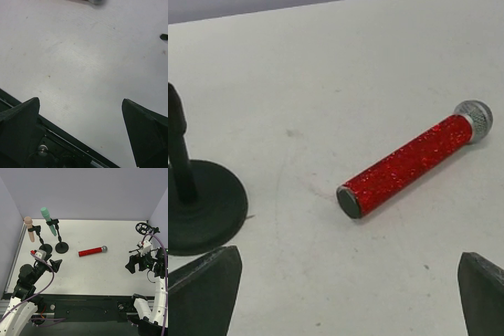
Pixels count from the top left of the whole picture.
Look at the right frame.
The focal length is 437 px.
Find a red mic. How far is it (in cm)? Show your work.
Location: (412, 158)
Edge pixels: (405, 144), (425, 173)
Apparent span = sqrt((425 - 405)^2 + (173 - 144)^2) = 35 px
Physical span ≈ 3.9 cm
Distance = focal length * physical span / apparent span = 437 * 3.9 / 35 = 48.7 cm
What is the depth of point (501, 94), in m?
0.625
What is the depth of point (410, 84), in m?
0.607
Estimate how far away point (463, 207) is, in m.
0.489
